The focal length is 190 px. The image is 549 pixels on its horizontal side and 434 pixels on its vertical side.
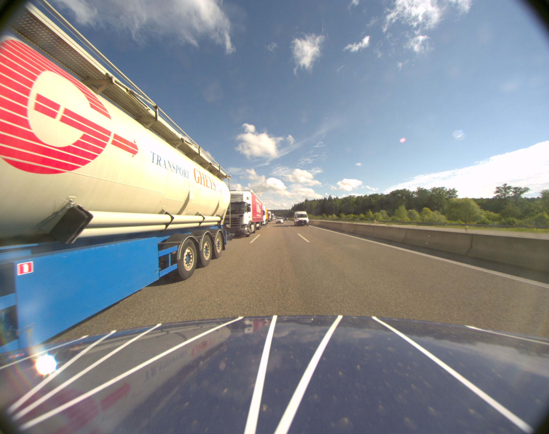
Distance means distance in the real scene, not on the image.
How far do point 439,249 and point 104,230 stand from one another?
10.8 metres

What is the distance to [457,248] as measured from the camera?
7.35 metres

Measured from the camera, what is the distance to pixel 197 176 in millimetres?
5627

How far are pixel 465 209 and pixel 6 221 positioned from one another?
6561cm

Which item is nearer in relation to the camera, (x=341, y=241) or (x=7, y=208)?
(x=7, y=208)

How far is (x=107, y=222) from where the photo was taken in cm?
298

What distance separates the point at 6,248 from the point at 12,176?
96 cm

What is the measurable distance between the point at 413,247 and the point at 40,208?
1205cm

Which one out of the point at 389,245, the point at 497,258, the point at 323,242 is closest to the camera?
the point at 497,258

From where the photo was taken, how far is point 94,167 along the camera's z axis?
242 cm

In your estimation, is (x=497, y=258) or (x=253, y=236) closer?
(x=497, y=258)

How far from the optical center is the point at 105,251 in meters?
3.27

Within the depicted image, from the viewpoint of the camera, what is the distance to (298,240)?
13.7 metres

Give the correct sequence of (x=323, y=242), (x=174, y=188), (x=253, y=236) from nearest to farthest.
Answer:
1. (x=174, y=188)
2. (x=323, y=242)
3. (x=253, y=236)

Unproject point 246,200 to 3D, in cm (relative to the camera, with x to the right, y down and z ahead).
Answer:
(-227, -147, 1522)

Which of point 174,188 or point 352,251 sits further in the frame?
point 352,251

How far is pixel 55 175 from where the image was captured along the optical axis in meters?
2.04

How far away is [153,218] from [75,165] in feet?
6.28

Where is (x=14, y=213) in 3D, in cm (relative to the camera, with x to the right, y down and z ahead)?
(-253, -5, 187)

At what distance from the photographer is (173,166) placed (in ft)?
14.0

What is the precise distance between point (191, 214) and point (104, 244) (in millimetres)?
2863

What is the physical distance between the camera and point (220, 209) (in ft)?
26.2

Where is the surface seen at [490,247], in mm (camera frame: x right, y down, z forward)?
(6968, 918, 6264)
